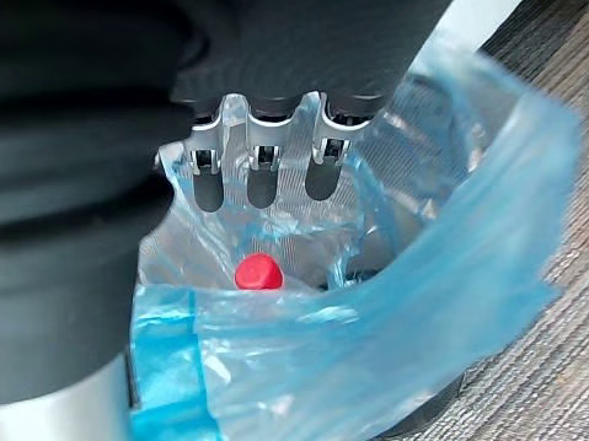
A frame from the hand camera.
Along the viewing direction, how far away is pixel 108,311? 6.4cm
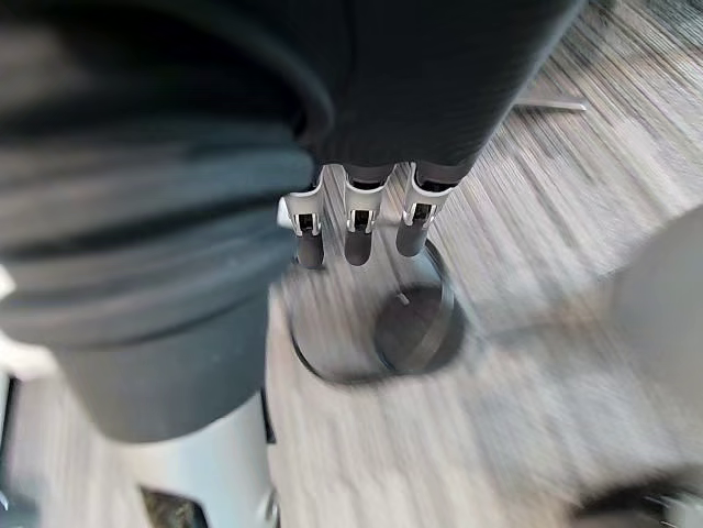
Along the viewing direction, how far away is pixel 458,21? 5.0cm
